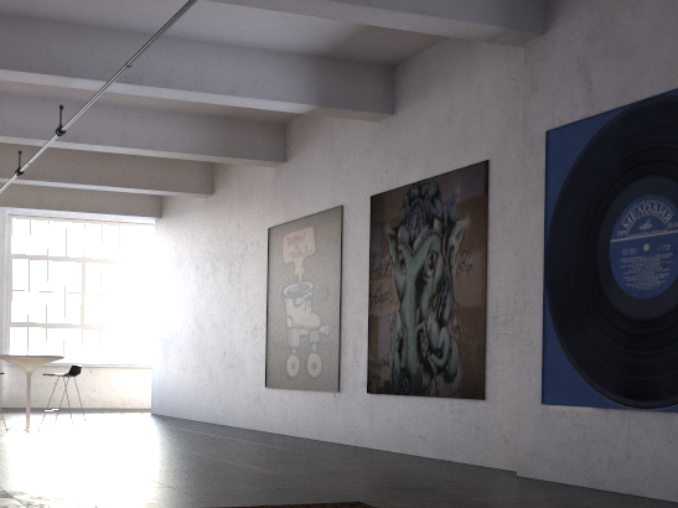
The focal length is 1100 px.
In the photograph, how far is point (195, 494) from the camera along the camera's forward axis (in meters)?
6.85

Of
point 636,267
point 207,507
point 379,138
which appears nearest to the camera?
point 207,507

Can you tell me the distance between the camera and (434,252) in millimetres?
10617

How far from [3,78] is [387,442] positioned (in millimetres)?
5183

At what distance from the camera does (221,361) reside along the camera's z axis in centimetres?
1605

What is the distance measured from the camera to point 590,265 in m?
8.12

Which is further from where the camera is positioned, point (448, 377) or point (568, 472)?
point (448, 377)

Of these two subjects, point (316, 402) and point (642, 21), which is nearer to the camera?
point (642, 21)

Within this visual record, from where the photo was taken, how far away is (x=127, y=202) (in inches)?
753

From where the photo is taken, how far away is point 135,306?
2208 cm

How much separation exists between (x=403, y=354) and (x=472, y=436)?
1493 mm

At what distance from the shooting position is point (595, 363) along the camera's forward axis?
26.2ft

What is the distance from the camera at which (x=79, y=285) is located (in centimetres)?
2165

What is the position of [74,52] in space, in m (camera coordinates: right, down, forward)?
(-2.44, -1.85, 10.19)

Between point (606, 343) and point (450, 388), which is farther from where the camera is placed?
point (450, 388)

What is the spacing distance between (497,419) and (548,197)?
2030 mm

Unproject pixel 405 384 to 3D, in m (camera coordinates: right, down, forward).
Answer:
(0.67, 1.31, 10.94)

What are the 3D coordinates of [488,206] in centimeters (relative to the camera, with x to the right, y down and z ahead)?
(131, -41, 983)

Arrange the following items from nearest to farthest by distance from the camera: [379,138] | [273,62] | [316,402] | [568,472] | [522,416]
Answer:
[568,472] → [522,416] → [273,62] → [379,138] → [316,402]

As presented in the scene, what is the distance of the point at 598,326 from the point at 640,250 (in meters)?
0.66

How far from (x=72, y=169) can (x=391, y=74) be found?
20.3ft

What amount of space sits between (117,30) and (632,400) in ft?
19.2

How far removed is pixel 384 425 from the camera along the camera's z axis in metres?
11.3
